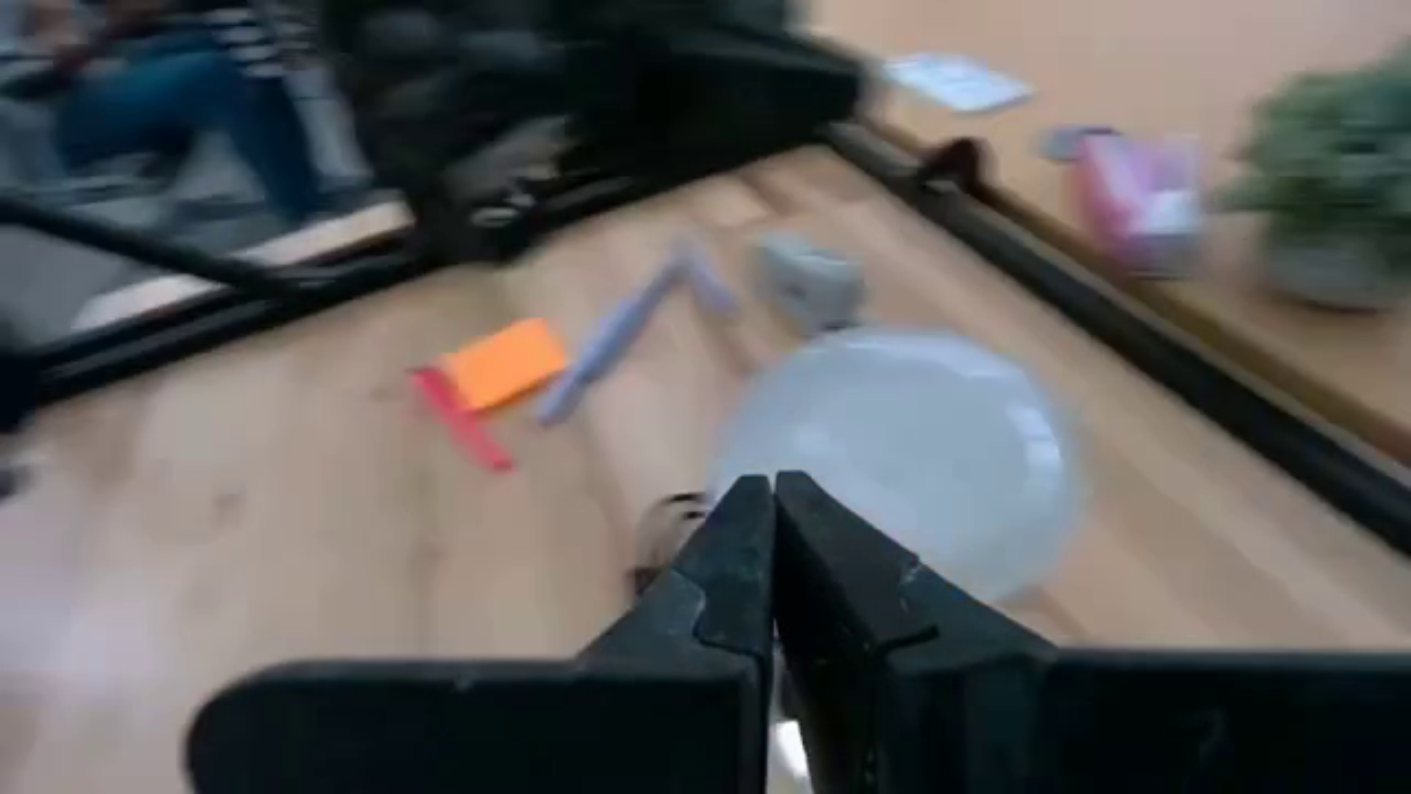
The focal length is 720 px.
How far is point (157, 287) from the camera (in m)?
0.69
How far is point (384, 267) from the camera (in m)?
0.62
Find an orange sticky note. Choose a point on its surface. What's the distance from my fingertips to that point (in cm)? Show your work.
Where the fingertips would meet: pixel (768, 514), depth ≈ 10.9 cm
Orange sticky note: pixel (508, 362), depth ≈ 50.7 cm
Ahead = object depth − fingertip depth = 50.7 − 10.9 = 39.8 cm
Right of the fingertips ≈ -14.5 cm
Down from the fingertips ≈ -3.9 cm
Total distance = √(ahead² + right² + down²) = √(39.8² + (-14.5)² + (-3.9)²) = 42.5 cm
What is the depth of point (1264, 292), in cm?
44.6
